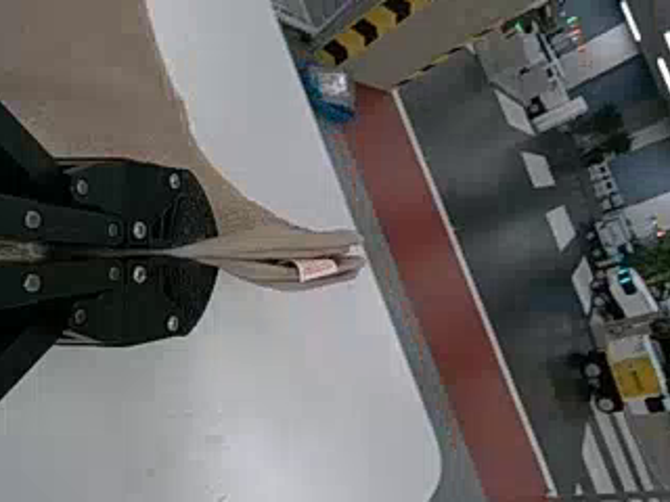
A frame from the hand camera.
(1) Depth comparison between the spot at pixel <488, 199> and the spot at pixel <363, 291>: which is farther? Reply in plain English.
Solution: The spot at pixel <488, 199> is further away.
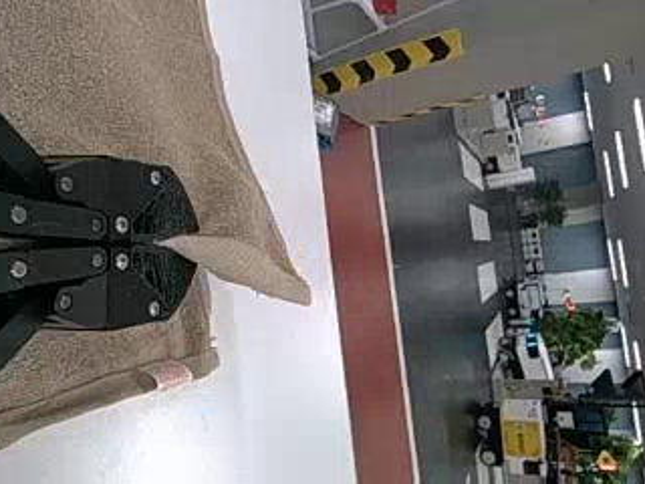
(2) Depth comparison between the spot at pixel <581, 430> and the spot at pixel <500, 430>: which is farther? Reply in plain English.
Solution: The spot at pixel <581, 430> is further away.
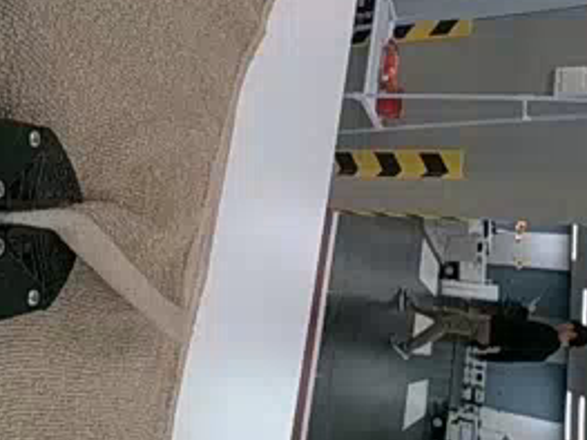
(3) Depth comparison between the spot at pixel <275, 164> and the spot at pixel <585, 110>: which is farther? Reply in plain English.
Solution: The spot at pixel <585, 110> is further away.
